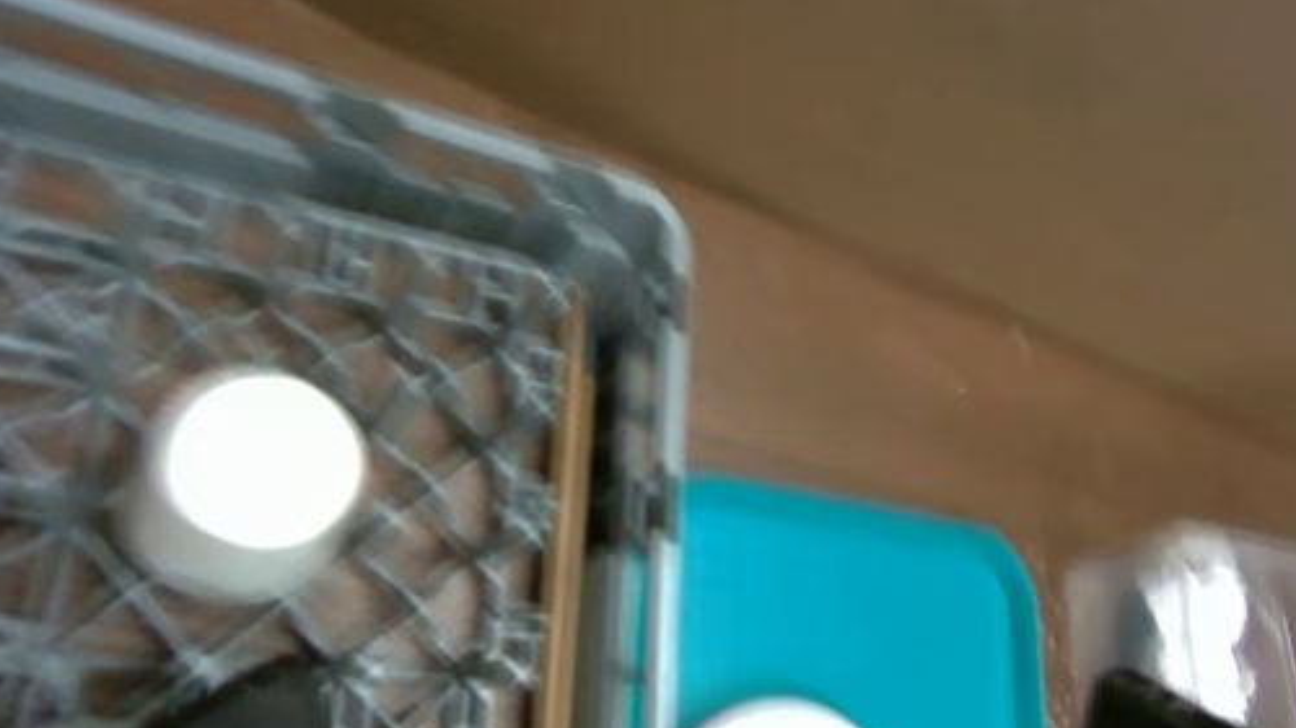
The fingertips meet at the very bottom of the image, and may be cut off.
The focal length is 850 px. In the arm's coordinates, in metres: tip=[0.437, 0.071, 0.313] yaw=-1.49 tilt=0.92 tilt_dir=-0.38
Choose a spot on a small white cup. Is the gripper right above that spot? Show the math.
Small white cup: at (247, 490)
Spot straight below the gripper: (320, 688)
Offset right in the picture ≈ -0.043 m
Offset up in the picture ≈ 0.058 m
Picture right, in the arm's axes = (cos(yaw), sin(yaw)) = (cos(-1.49), sin(-1.49)) = (0.081, -0.997)
Picture up, in the arm's axes = (-sin(yaw), cos(yaw)) = (0.997, 0.081)
Move = offset right × picture right + offset up × picture up = -0.043 × (0.081, -0.997) + 0.058 × (0.997, 0.081) = (0.054, 0.048) m
Goal = tip + move = (0.437, 0.071) + (0.054, 0.048) = (0.491, 0.119) m
Length of the move = √(0.054² + 0.048²) = 0.072 m
Lined up (within 0.02 m)? 0.072 ≥ 0.02, so no
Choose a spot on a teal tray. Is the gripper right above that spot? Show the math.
Teal tray: at (856, 604)
Spot straight below the gripper: (320, 688)
Offset right in the picture ≈ 0.295 m
Offset up in the picture ≈ 0.052 m
Picture right, in the arm's axes = (cos(yaw), sin(yaw)) = (cos(-1.49), sin(-1.49)) = (0.081, -0.997)
Picture up, in the arm's axes = (-sin(yaw), cos(yaw)) = (0.997, 0.081)
Move = offset right × picture right + offset up × picture up = 0.295 × (0.081, -0.997) + 0.052 × (0.997, 0.081) = (0.076, -0.290) m
Goal = tip + move = (0.437, 0.071) + (0.076, -0.290) = (0.513, -0.219) m
Length of the move = √(0.076² + (-0.290)²) = 0.300 m
Lined up (within 0.02 m)? 0.300 ≥ 0.02, so no
